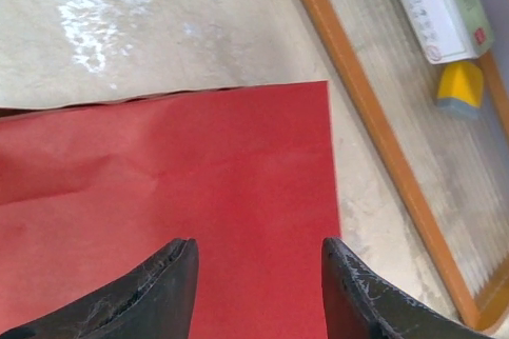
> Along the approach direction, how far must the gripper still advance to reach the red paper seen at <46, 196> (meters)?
0.058 m forward.
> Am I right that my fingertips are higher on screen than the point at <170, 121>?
No.
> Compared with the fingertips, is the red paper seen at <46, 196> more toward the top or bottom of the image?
The red paper seen at <46, 196> is nearer the top of the image than the fingertips.
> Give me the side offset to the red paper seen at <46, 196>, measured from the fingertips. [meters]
Around 0.108 m to the left.
